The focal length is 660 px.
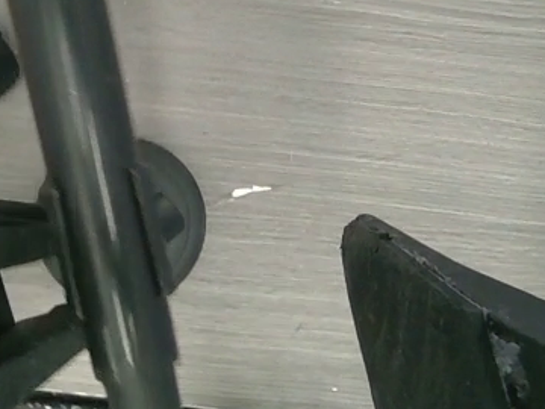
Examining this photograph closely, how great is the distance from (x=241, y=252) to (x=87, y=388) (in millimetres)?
140

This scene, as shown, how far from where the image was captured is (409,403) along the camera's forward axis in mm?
116

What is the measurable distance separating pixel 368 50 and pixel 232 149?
11.9 centimetres

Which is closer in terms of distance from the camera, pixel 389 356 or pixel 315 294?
pixel 389 356

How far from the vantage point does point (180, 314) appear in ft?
1.48

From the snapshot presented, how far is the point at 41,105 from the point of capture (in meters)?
0.20

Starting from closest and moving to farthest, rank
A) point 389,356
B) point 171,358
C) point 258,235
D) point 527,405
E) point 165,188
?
point 527,405, point 389,356, point 171,358, point 165,188, point 258,235

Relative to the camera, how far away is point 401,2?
47.2cm

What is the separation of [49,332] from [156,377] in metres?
0.06

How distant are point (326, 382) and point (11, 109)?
286 millimetres

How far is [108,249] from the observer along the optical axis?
0.21 meters

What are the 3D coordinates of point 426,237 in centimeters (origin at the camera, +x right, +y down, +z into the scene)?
(10.4, 2.1, 48.3)

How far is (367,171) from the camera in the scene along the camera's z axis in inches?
18.60

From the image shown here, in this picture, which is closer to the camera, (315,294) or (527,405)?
(527,405)

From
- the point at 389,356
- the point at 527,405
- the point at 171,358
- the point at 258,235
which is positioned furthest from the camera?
the point at 258,235

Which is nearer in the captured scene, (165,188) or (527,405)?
(527,405)

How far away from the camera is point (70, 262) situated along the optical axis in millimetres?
217

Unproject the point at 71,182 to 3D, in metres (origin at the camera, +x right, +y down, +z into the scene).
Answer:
(-0.065, -0.007, 0.206)

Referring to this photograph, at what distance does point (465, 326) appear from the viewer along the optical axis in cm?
9.6

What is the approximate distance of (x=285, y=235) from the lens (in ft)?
1.52

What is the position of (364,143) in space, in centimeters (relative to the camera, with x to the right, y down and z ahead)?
(6.2, -4.4, 47.1)

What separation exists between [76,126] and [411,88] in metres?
0.32
